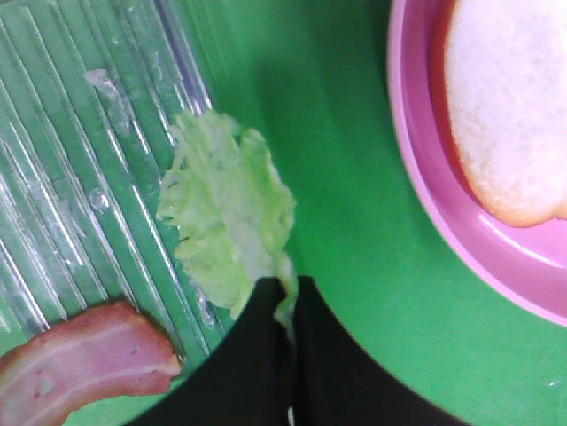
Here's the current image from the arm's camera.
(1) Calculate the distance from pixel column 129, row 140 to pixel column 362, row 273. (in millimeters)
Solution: approx 114 millimeters
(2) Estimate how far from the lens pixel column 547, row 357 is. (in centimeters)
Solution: Around 21 centimeters.
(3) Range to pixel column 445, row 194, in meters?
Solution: 0.16 meters, roughly.
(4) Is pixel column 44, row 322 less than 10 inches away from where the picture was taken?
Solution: Yes.
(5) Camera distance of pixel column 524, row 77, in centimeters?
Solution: Close to 14 centimeters.
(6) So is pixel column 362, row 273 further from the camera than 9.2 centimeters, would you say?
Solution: Yes.
